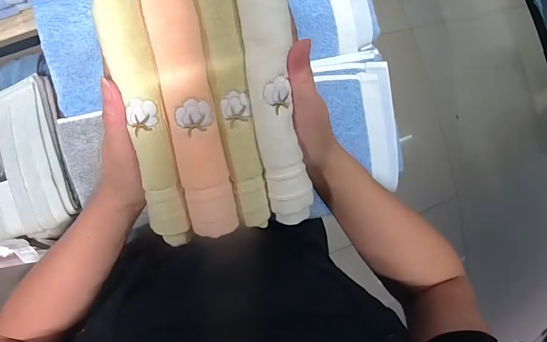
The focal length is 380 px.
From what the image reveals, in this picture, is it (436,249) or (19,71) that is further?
(19,71)

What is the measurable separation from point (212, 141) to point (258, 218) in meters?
0.071

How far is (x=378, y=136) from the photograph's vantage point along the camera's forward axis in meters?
0.439

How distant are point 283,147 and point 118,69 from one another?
12.1 centimetres

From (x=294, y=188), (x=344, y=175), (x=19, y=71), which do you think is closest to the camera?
(x=294, y=188)

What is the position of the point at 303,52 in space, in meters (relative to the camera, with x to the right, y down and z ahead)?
(0.021, -0.079, 0.246)

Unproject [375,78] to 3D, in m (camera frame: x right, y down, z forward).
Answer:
(0.124, -0.106, 0.431)

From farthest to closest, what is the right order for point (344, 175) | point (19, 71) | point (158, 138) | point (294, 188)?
point (19, 71)
point (344, 175)
point (294, 188)
point (158, 138)

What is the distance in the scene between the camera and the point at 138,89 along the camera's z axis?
0.741 ft

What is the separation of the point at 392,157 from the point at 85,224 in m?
0.352

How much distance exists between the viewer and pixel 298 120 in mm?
263

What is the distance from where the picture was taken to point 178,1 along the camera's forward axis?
0.216 meters

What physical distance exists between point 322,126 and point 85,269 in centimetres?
22.2

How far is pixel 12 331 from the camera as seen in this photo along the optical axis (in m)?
0.260

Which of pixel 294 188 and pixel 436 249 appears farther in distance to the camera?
pixel 436 249

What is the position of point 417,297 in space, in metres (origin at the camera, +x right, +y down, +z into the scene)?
(0.139, 0.122, 0.328)

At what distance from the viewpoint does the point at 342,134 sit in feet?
1.386

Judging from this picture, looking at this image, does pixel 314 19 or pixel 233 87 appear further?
pixel 314 19

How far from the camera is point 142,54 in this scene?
22.1 cm

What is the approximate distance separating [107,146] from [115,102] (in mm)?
36

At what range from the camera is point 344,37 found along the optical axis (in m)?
0.415

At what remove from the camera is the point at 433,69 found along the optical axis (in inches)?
66.08

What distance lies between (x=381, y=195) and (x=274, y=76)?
14.5 centimetres
